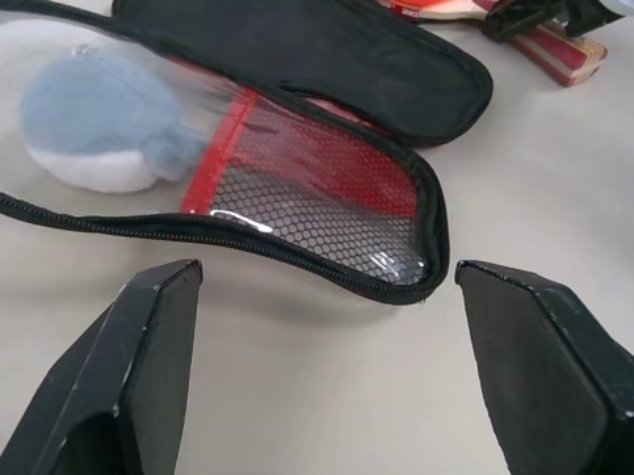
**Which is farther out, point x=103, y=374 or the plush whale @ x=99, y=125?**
plush whale @ x=99, y=125

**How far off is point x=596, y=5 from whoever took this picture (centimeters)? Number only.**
28.9

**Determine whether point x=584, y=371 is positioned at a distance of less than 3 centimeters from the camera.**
No.

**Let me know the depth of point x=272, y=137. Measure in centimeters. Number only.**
24.5

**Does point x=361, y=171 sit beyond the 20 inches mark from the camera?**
No.

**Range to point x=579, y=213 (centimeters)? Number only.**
27.1

